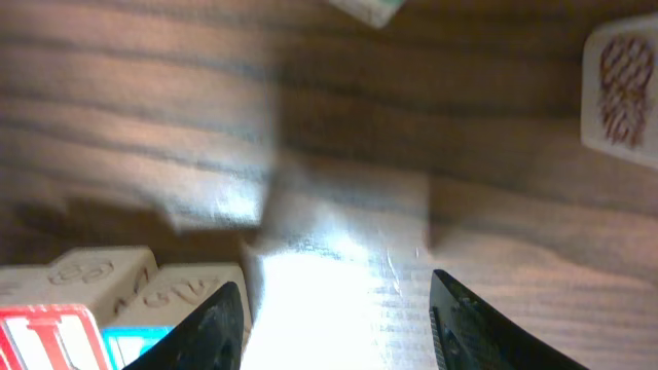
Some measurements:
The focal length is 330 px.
Query: To have my jaws aim straight at the block located at (620, 78), which way in my camera view: up or down?
Result: up
